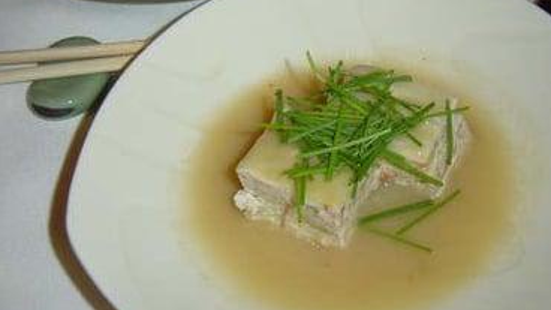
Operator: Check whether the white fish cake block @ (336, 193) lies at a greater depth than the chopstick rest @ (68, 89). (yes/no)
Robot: No.
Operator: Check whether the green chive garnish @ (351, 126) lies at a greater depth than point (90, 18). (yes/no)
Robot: No.
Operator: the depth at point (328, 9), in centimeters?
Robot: Looks like 55.6 cm.
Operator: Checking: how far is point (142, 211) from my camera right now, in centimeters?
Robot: 47.5 cm from the camera.
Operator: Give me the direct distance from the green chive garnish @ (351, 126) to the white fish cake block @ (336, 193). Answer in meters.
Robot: My estimate is 0.032 m.
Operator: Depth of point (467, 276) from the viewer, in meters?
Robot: Point (467, 276) sits about 0.464 m away.
